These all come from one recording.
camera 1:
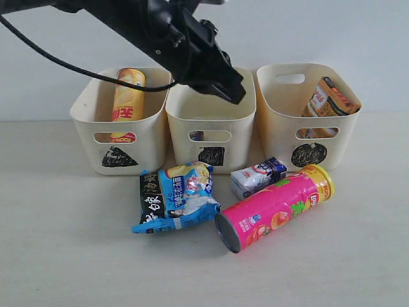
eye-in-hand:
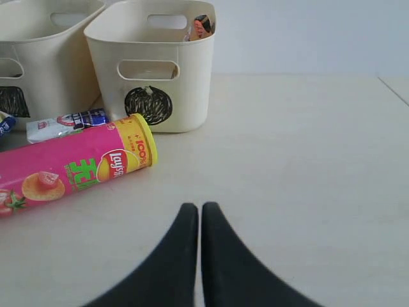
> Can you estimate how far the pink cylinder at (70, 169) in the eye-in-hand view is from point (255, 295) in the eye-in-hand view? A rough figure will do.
approx. 13 inches
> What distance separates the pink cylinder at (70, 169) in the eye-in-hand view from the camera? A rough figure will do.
approx. 14 inches
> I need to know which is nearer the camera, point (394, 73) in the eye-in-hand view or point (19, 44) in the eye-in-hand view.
point (19, 44) in the eye-in-hand view
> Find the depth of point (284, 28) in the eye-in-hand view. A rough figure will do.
approx. 25 inches
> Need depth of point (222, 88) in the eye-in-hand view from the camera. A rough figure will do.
approx. 25 inches
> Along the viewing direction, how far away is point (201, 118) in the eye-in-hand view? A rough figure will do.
approx. 19 inches
